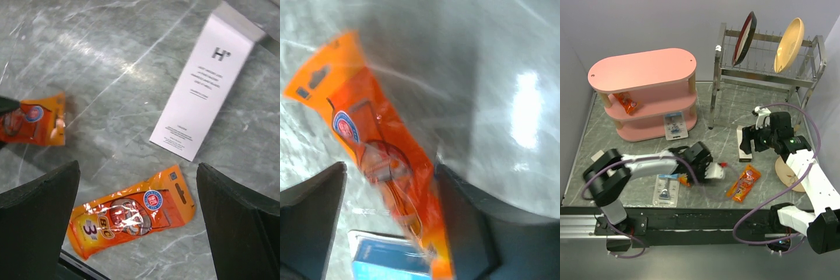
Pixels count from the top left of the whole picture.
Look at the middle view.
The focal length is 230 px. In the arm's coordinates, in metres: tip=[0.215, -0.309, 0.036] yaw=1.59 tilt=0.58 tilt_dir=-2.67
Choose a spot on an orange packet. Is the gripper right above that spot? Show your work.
Orange packet: pixel (383, 157)
Spot straight below the gripper: (390, 168)
Gap right in the image ≈ -0.001 m
Gap up in the image ≈ 0.011 m
Image right, in the arm's axes = (cos(yaw), sin(yaw)) = (cos(1.59), sin(1.59)) = (-0.019, 1.000)
Image up, in the arm's axes = (-sin(yaw), cos(yaw)) = (-1.000, -0.019)
Move = gap right × image right + gap up × image up = -0.001 × (-0.019, 1.000) + 0.011 × (-1.000, -0.019) = (-0.011, -0.001) m
Goal = tip + move = (0.215, -0.309) + (-0.011, -0.001) = (0.204, -0.310) m
Distance to move = √((-0.011)² + (-0.001)²) = 0.011 m
Lined up (within 0.02 m)? 0.011 < 0.02, so yes
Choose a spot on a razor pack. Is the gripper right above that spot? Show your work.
Razor pack: pixel (383, 137)
Spot straight below the gripper: (390, 168)
Gap right in the image ≈ -0.001 m
Gap up in the image ≈ 0.024 m
Image right, in the arm's axes = (cos(yaw), sin(yaw)) = (cos(1.59), sin(1.59)) = (-0.019, 1.000)
Image up, in the arm's axes = (-sin(yaw), cos(yaw)) = (-1.000, -0.019)
Move = gap right × image right + gap up × image up = -0.001 × (-0.019, 1.000) + 0.024 × (-1.000, -0.019) = (-0.024, -0.001) m
Goal = tip + move = (0.215, -0.309) + (-0.024, -0.001) = (0.191, -0.310) m
Distance to move = √((-0.024)² + (-0.001)²) = 0.024 m
Lined up (within 0.02 m)? 0.024 ≥ 0.02, so no
